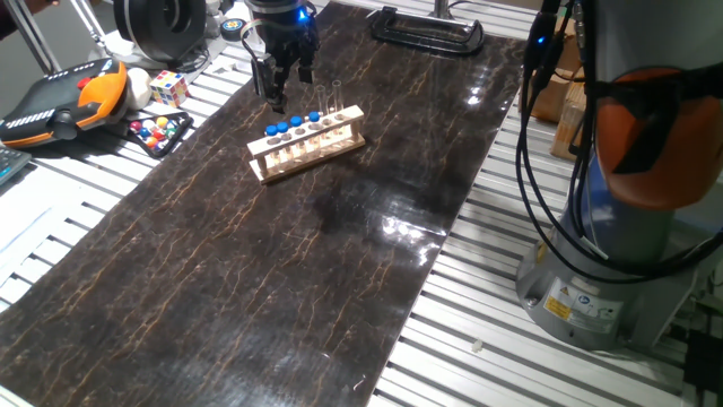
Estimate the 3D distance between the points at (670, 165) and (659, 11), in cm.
13.4
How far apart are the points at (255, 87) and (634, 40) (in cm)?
49.4
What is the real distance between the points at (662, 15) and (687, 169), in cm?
13.7
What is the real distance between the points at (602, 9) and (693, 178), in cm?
17.2
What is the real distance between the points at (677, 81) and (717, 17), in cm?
5.6
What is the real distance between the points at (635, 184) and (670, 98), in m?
0.085
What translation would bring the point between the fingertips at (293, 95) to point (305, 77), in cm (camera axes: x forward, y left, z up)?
2.0, -1.8, 3.4
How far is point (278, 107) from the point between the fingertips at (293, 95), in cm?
5.2
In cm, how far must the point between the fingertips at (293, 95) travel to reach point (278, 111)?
5.3
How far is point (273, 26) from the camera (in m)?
0.705
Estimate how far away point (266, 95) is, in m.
0.755
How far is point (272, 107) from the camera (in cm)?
79.8
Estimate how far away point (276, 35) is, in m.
0.716
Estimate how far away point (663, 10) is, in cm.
43.2
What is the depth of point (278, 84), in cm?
76.5
